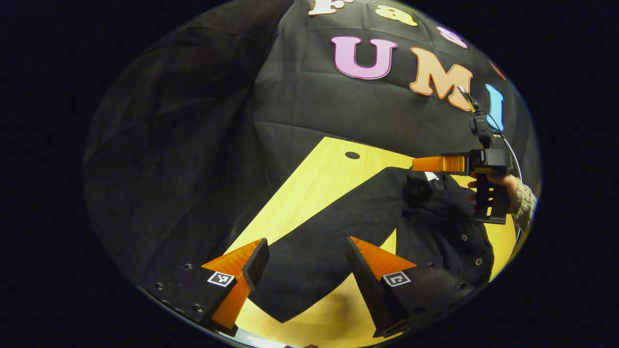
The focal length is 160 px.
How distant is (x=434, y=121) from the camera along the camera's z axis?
462mm

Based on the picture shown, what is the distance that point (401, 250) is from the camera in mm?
195

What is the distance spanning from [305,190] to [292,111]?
570 millimetres

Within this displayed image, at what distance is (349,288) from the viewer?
5.59 inches

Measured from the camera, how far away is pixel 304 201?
0.29 metres

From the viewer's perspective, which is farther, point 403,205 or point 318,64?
point 318,64

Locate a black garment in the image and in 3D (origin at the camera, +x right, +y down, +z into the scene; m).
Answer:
(338, 227), at (0.047, 0.097, 0.236)

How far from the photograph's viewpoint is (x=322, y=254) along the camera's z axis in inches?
7.57

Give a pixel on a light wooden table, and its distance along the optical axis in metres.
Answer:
[319, 183], 0.339 metres

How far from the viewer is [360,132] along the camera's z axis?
2.138 feet

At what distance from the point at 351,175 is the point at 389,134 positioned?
39.8cm

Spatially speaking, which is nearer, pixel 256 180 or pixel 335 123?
pixel 335 123

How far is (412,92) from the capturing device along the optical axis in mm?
446

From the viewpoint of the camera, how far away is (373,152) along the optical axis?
525mm

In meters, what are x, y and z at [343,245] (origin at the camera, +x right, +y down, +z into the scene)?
(0.051, 0.120, 0.207)

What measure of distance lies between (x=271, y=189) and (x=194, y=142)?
68.4cm

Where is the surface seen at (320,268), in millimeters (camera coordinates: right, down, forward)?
(15, 142, 173)

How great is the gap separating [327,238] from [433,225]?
21.3 centimetres

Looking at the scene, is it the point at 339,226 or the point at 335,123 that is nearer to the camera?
the point at 339,226
